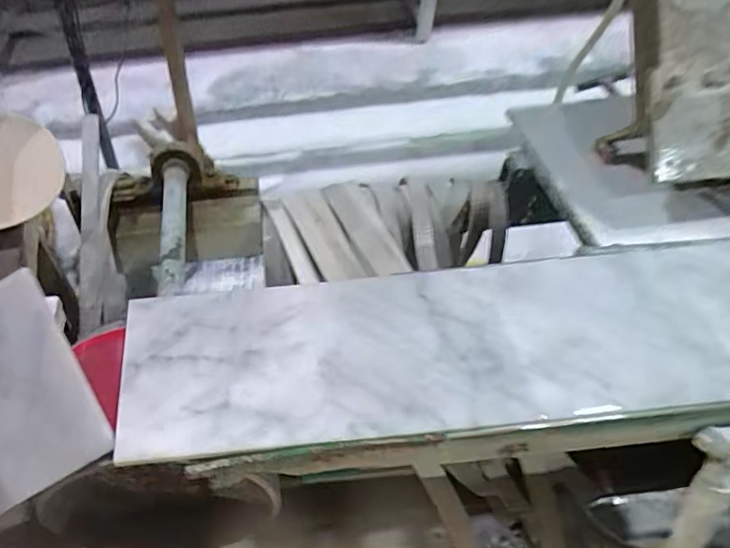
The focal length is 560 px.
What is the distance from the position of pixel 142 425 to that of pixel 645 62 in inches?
32.37

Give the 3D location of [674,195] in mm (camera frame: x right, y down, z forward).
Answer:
(434, -105, 906)

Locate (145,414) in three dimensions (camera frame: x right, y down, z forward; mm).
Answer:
(-208, 133, 492)

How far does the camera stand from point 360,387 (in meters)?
0.553

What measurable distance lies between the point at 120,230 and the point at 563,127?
2.944 ft

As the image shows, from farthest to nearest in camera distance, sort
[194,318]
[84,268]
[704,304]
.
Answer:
[84,268] > [704,304] > [194,318]

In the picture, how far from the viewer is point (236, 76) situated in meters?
2.518

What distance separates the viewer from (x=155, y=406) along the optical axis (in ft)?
1.638

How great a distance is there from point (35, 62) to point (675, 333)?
7.495ft

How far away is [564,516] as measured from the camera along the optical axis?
2.702 feet

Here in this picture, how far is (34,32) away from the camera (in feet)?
6.375

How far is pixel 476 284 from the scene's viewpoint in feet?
2.145

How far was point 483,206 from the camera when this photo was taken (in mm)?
1341

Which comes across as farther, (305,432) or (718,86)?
(718,86)

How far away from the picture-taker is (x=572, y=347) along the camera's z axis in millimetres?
618

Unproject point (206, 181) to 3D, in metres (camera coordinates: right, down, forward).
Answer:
(-0.318, -0.182, 1.094)

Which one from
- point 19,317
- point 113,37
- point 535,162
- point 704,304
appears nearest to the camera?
point 19,317

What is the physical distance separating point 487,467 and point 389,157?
1633mm

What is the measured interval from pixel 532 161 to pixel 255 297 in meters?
0.800

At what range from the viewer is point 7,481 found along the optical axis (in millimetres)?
467

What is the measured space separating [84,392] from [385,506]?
0.462m

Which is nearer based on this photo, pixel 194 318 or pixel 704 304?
pixel 194 318

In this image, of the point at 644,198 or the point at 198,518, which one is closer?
the point at 198,518
